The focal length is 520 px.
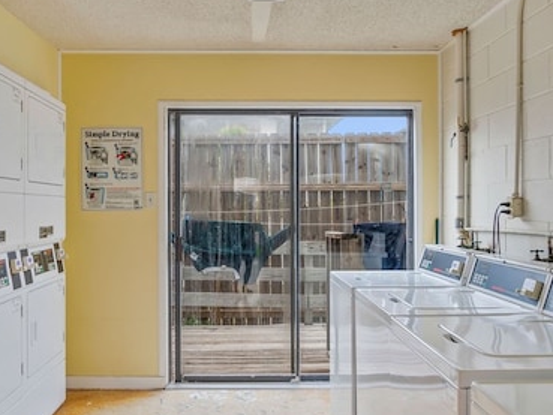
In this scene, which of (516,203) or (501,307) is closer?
(501,307)

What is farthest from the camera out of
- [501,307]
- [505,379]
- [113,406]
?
[113,406]

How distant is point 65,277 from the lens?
340 centimetres

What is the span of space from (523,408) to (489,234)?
77.3 inches

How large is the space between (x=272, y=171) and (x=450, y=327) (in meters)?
2.20

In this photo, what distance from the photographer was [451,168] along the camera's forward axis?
3.50m

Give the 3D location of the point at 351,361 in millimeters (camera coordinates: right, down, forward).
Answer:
(360, 745, 2575)

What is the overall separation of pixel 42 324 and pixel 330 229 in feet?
6.55

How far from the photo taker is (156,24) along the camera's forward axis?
3.03 meters

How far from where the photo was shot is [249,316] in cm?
384

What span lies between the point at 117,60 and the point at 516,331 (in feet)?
9.79

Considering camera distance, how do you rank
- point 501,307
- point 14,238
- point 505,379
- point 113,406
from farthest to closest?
point 113,406 > point 14,238 > point 501,307 > point 505,379

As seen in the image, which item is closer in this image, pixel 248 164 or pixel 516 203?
pixel 516 203

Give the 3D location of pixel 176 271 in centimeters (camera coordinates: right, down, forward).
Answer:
(-73, 46, 373)

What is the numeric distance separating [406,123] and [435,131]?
0.21 meters

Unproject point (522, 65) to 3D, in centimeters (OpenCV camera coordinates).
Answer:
(119, -70, 254)

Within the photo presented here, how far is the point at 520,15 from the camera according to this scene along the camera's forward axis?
2.53 meters

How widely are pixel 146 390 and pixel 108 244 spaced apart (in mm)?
1025

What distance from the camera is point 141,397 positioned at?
3.46 metres

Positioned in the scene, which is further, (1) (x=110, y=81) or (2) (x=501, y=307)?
(1) (x=110, y=81)

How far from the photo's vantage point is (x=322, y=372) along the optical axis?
382 cm

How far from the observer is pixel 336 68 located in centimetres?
362

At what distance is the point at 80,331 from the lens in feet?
11.8
